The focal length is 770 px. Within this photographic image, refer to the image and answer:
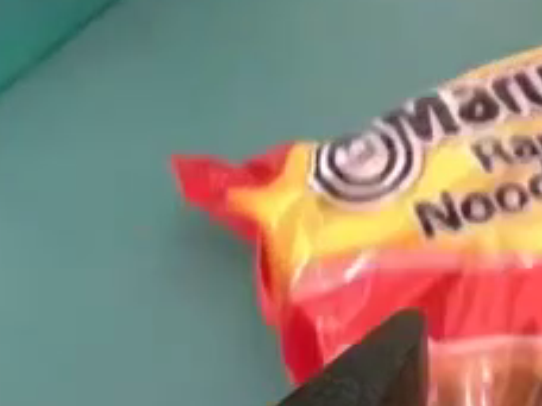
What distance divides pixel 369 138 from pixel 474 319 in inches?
1.65

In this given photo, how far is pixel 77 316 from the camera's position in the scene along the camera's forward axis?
164mm

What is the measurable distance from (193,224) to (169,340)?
0.03 metres

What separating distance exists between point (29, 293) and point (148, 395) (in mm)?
33

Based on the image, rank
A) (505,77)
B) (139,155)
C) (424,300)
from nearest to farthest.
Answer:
(424,300) < (505,77) < (139,155)

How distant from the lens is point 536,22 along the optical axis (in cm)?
20.1

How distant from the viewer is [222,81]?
0.20 meters

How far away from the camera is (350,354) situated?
8.9cm

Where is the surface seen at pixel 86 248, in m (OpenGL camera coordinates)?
(-0.036, -0.009, -0.173)

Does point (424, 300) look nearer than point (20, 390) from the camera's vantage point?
Yes

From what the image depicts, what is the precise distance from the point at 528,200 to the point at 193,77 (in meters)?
0.10

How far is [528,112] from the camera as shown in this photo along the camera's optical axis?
14.2cm

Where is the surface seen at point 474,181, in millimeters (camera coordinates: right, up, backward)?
(36, 4, -134)

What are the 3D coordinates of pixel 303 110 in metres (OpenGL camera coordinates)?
(0.008, 0.022, -0.189)

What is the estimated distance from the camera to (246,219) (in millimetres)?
146

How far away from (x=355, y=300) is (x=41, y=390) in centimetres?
6.5

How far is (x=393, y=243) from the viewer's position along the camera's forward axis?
0.428 ft

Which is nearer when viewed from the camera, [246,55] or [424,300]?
[424,300]

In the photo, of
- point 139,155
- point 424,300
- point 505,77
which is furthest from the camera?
point 139,155

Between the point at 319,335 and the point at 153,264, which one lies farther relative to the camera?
the point at 153,264

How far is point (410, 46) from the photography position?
19.9 centimetres

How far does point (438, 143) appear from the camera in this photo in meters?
0.14
